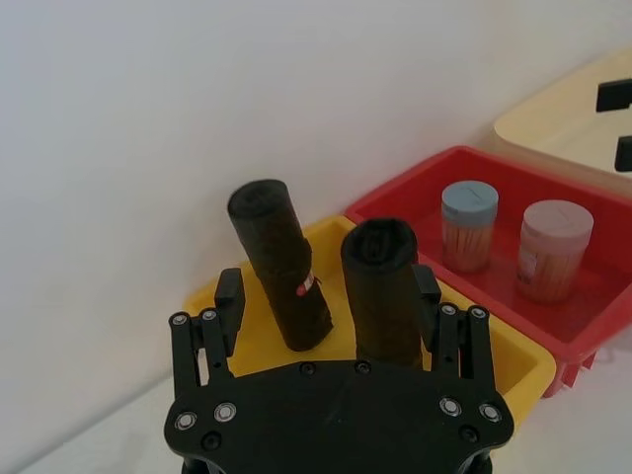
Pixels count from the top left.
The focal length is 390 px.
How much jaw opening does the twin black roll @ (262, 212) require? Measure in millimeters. I'd estimate 44 mm.
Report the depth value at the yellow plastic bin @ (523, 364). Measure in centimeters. That's 24.2 cm.
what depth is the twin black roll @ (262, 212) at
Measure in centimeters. That's 25.5 cm.
